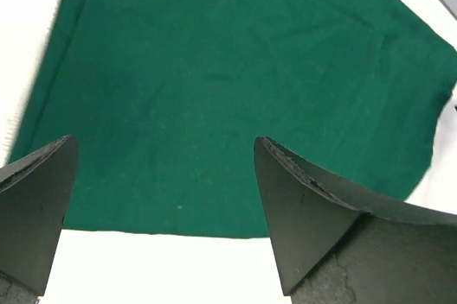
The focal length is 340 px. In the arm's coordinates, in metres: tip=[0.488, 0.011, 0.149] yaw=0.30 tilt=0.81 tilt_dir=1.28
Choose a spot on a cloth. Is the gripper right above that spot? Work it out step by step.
Cloth: pixel (232, 65)
Going straight down, the gripper lands at: (89, 91)
Error right in the picture: about 0.132 m
Error up in the picture: about 0.011 m
Picture right, in the arm's axes = (cos(yaw), sin(yaw)) = (cos(0.30), sin(0.30)) = (0.955, 0.296)
Picture up, in the arm's axes = (-sin(yaw), cos(yaw)) = (-0.296, 0.955)
Move = error right * picture right + error up * picture up = 0.132 * (0.955, 0.296) + 0.011 * (-0.296, 0.955) = (0.123, 0.050) m
New position = tip + move = (0.488, 0.011) + (0.123, 0.050) = (0.611, 0.061) m
Distance to move = sqrt(0.123^2 + 0.050^2) = 0.133 m
Lined up (within 0.02 m)? 0.133 >= 0.02, so no
